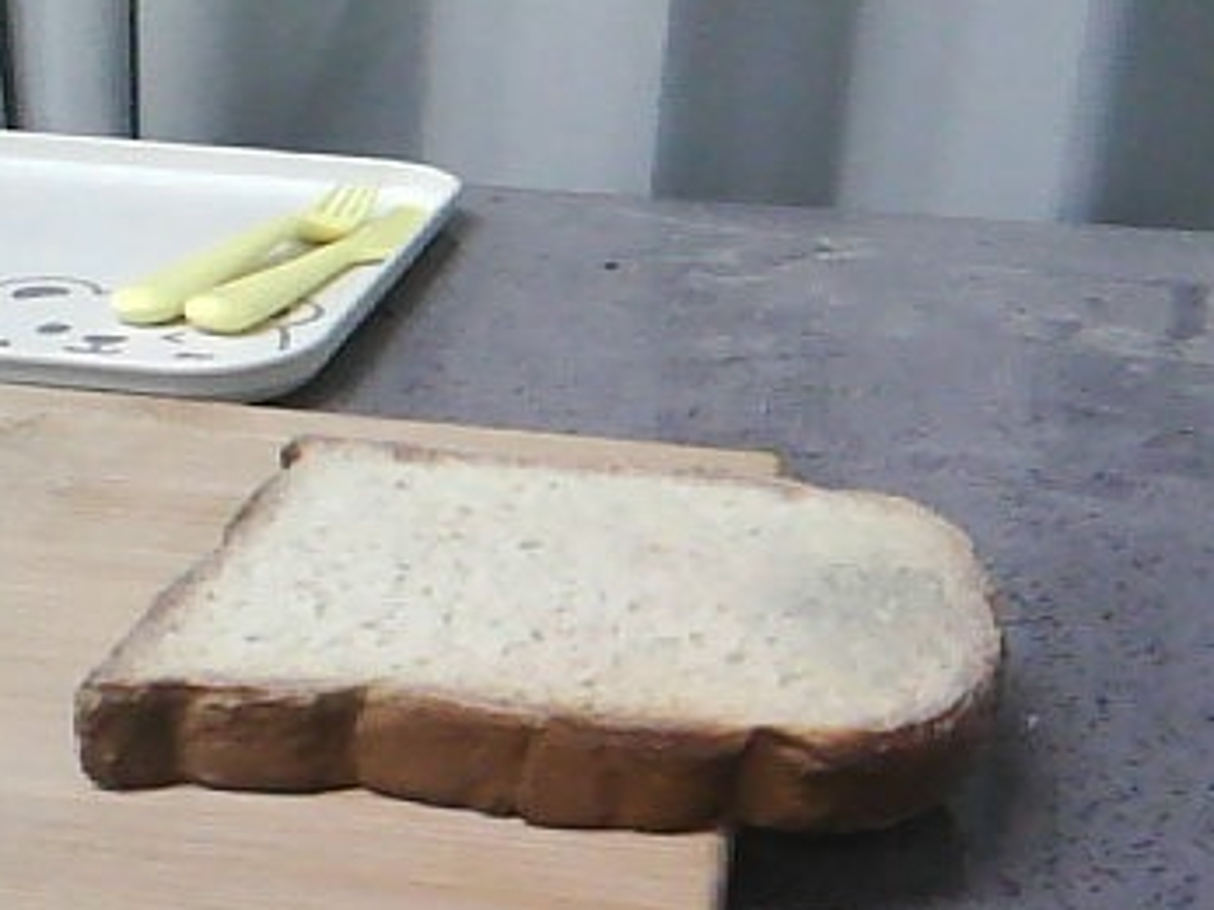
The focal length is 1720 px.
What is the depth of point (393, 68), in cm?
75.8
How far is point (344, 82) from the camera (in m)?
0.76
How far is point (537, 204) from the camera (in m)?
0.69
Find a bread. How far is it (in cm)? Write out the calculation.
Position in the image: (470, 631)
Edge pixels: (153, 606), (996, 681)
Span in the image = sqrt((996 - 153)**2 + (681 - 606)**2) = 846 px
True span ~ 13.4 cm
Depth = focal length * true span / span in the image = 1720 * 13.4 / 846 = 27.2 cm
